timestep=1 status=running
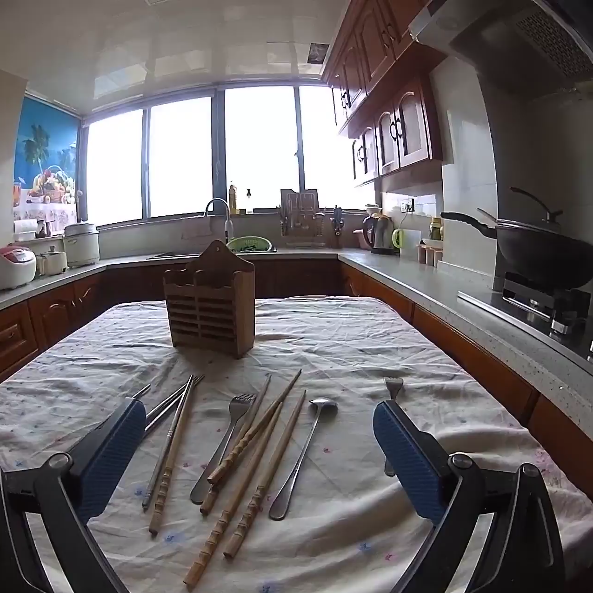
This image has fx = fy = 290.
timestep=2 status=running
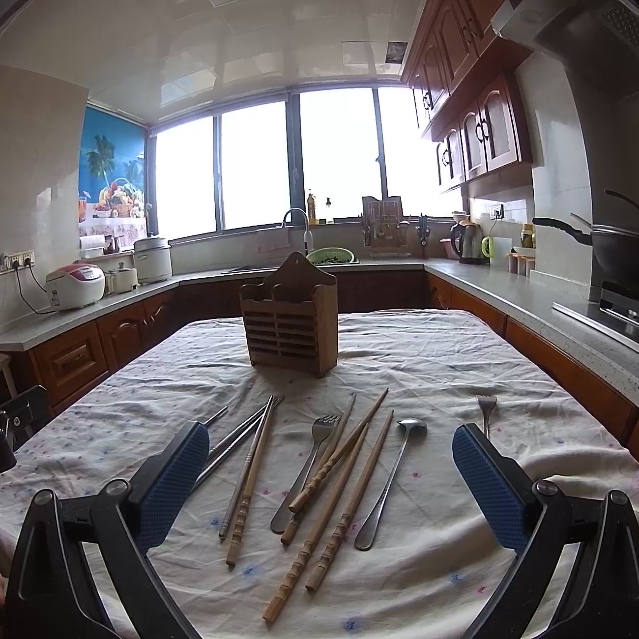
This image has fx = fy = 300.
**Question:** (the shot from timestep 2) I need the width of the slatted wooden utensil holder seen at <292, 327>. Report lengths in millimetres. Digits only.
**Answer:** 159

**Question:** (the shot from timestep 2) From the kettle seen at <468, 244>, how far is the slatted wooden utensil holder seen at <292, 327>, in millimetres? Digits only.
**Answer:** 1432

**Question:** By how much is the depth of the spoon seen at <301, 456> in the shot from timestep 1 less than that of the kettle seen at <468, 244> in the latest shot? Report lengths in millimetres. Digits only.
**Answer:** 1259

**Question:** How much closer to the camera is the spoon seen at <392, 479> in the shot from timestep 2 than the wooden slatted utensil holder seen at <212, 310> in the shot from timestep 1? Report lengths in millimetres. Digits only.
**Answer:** 212

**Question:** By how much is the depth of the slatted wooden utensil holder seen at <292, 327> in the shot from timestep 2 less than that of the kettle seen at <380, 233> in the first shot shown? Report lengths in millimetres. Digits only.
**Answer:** 1083

